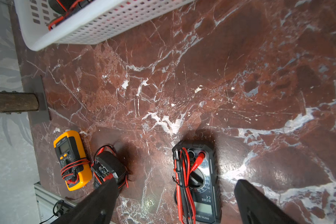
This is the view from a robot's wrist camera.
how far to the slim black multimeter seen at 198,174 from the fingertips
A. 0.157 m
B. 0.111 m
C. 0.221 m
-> B. 0.111 m
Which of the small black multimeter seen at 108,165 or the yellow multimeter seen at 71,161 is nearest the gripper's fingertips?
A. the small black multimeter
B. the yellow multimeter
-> A. the small black multimeter
